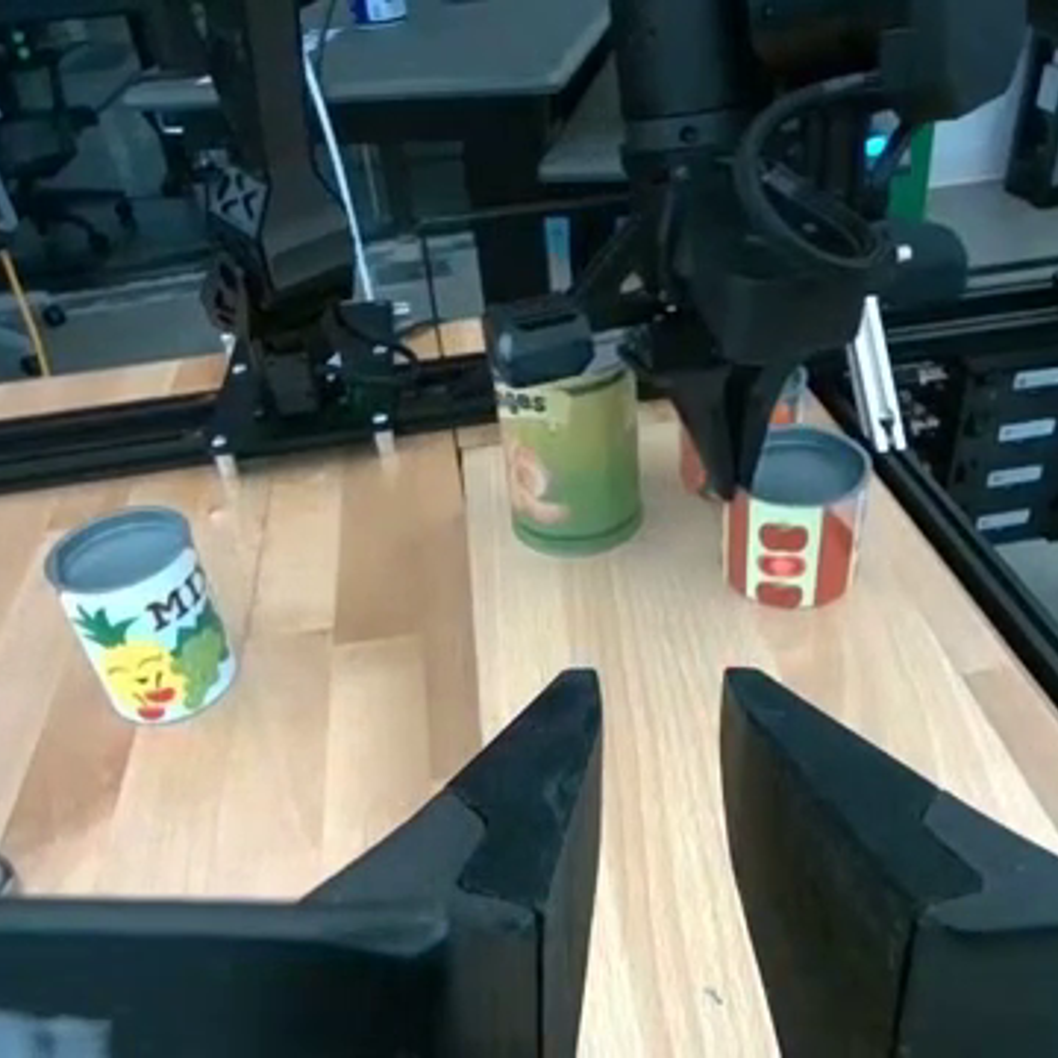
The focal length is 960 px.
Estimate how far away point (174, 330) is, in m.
2.828
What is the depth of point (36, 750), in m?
0.453
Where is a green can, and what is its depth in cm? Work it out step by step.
Position in the image: (568, 421)
Edges: (509, 472), (637, 456)
Size in the image = √((637 − 509)² + (472 − 456)²) = 129 px
Actual size ≈ 6.1 cm
Depth = focal length × actual size / size in the image = 960 × 6.1 / 129 = 45.4 cm
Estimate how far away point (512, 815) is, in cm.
7.0
